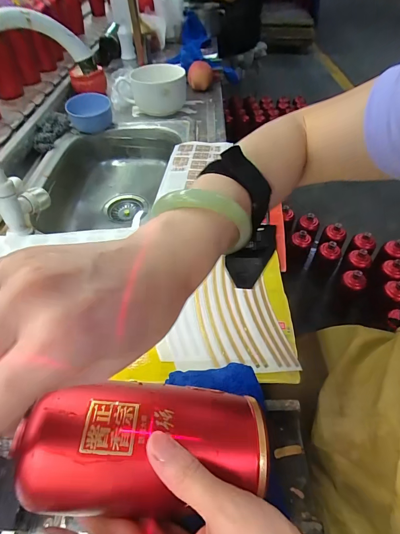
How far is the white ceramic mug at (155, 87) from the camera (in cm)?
86.2
